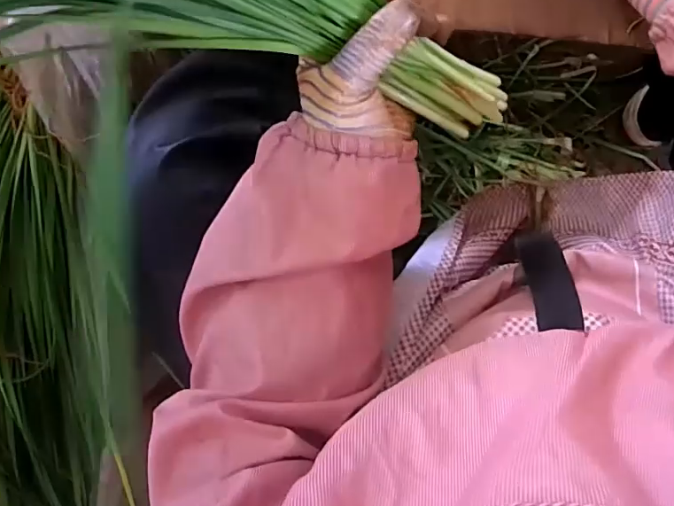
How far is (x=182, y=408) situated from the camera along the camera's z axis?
1.021ft

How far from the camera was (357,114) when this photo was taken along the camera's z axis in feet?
0.931

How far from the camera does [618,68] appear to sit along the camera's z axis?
68.6cm

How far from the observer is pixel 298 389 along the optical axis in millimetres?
311

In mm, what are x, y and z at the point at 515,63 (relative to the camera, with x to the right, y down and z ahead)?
(247, -267, 703)

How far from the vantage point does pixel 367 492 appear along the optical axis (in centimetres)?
21.7

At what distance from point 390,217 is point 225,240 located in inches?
3.92

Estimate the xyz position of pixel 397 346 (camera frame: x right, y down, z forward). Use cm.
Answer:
(4.2, 6.8, 39.1)

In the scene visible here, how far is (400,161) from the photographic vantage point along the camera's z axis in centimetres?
30.8

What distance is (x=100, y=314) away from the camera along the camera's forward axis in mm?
407

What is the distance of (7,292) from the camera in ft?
1.262

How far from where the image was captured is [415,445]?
24.2 centimetres

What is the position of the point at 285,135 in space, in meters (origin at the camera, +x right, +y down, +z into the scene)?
(-0.031, -0.067, 0.311)
